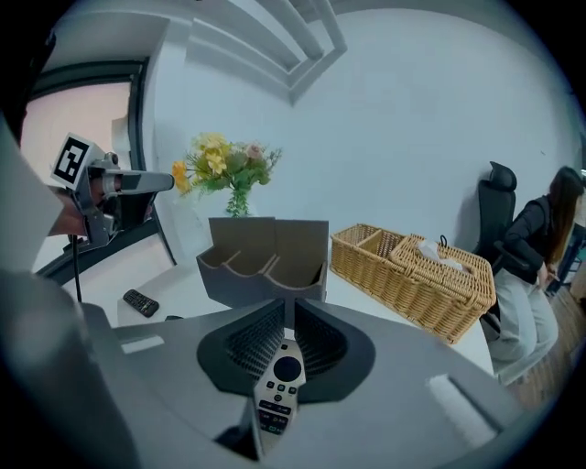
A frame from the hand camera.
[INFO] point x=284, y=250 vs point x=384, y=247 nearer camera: Point x=284, y=250.
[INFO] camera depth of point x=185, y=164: 0.227 m.
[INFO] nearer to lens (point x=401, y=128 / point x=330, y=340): Point x=330, y=340.
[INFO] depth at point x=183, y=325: 0.054 m.
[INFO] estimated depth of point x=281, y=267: 0.223 m.
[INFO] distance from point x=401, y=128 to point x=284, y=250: 1.126 m.
